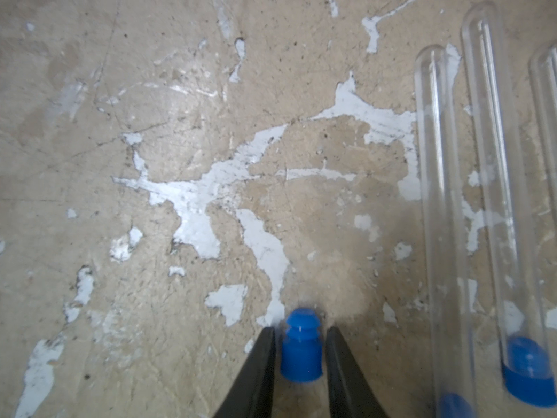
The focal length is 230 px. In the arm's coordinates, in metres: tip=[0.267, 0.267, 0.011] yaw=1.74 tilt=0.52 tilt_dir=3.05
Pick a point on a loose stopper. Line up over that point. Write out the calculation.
Loose stopper: at (301, 347)
Where the gripper would land: (301, 341)
Offset right in the image ~ -0.001 m
Offset up in the image ~ 0.001 m
Image right, in the arm's axes = (cos(yaw), sin(yaw)) = (cos(1.74), sin(1.74)) = (-0.168, 0.986)
Image up, in the arm's axes = (-sin(yaw), cos(yaw)) = (-0.986, -0.168)
Move = offset right * image right + offset up * image up = -0.001 * (-0.168, 0.986) + 0.001 * (-0.986, -0.168) = (-0.001, -0.001) m
Target = tip + move = (0.267, 0.267) + (-0.001, -0.001) = (0.266, 0.266) m
Length of the move = sqrt((-0.001)**2 + (-0.001)**2) = 0.001 m
Lined up already (within 0.02 m)? 0.001 < 0.02, so yes
